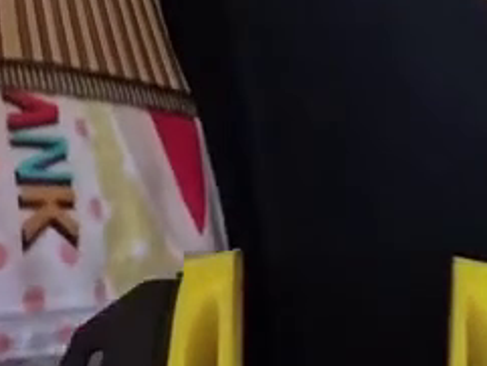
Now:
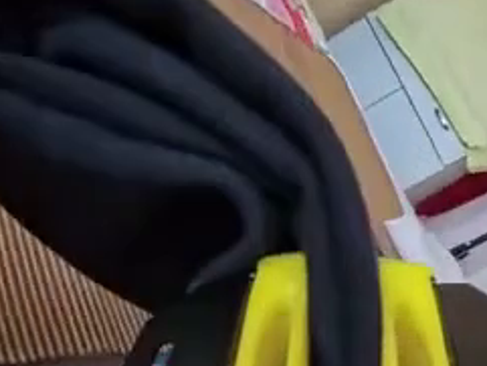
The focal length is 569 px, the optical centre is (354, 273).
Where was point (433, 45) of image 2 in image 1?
out of view
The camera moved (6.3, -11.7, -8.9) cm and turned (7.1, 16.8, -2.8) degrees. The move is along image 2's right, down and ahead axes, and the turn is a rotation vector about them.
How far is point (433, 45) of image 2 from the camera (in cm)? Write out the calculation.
Same point in image 1: out of view, so can't triangulate
Depth ≈ 227.9 cm
